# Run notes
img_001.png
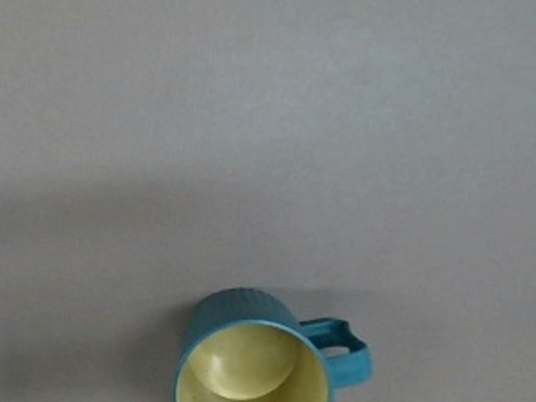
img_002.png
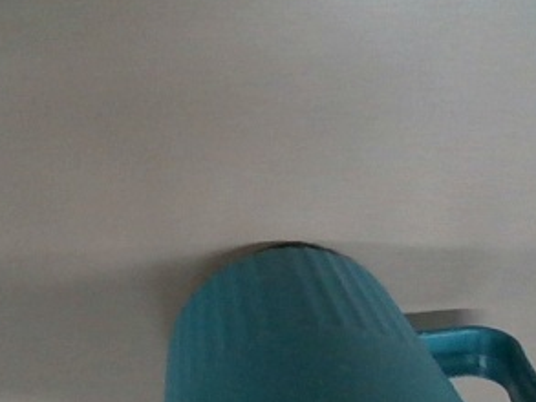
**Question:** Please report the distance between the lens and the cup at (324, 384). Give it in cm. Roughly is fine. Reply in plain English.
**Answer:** 14 cm or so.

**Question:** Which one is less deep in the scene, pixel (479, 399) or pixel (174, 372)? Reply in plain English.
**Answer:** Pixel (174, 372), I think.

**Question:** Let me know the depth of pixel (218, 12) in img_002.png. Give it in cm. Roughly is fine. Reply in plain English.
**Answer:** About 19 cm from the camera.

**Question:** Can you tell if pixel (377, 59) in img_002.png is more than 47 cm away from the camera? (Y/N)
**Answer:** N

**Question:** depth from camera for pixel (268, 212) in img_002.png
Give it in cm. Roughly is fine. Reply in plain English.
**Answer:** 21 cm, roughly.

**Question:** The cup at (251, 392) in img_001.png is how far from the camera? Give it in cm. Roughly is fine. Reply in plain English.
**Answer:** The camera is 45 cm from the cup at (251, 392) in img_001.png.

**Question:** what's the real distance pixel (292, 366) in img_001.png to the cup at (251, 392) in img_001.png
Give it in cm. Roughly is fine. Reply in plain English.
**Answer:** They're about 3 cm apart.

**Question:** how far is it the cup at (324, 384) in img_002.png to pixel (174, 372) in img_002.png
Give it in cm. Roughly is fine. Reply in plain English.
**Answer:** ~6 cm

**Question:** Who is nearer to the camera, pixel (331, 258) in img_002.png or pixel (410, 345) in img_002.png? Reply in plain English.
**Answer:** I'd say pixel (410, 345) in img_002.png.

